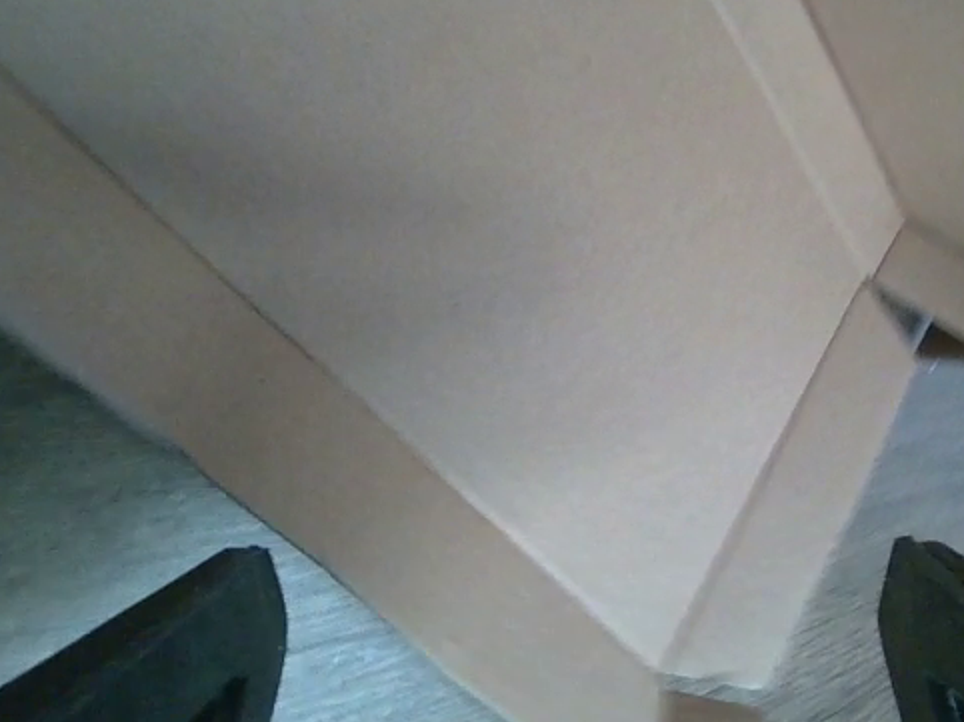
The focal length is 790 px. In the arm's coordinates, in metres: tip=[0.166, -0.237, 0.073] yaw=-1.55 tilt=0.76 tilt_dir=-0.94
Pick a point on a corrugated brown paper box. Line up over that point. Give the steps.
Corrugated brown paper box: at (603, 503)
Going straight down, the gripper lands at: (368, 484)
Error right in the picture ≈ 0.057 m
Error up in the picture ≈ -0.013 m
Picture right, in the arm's axes = (cos(yaw), sin(yaw)) = (cos(-1.55), sin(-1.55)) = (0.021, -1.000)
Picture up, in the arm's axes = (-sin(yaw), cos(yaw)) = (1.000, 0.021)
Move = error right · picture right + error up · picture up = 0.057 · (0.021, -1.000) + (-0.013) · (1.000, 0.021) = (-0.012, -0.057) m
Goal = tip + move = (0.166, -0.237) + (-0.012, -0.057) = (0.154, -0.294) m
Length of the move = √((-0.012)² + (-0.057)²) = 0.058 m
Lined up before moving (within 0.02 m)? 0.058 ≥ 0.02, so no
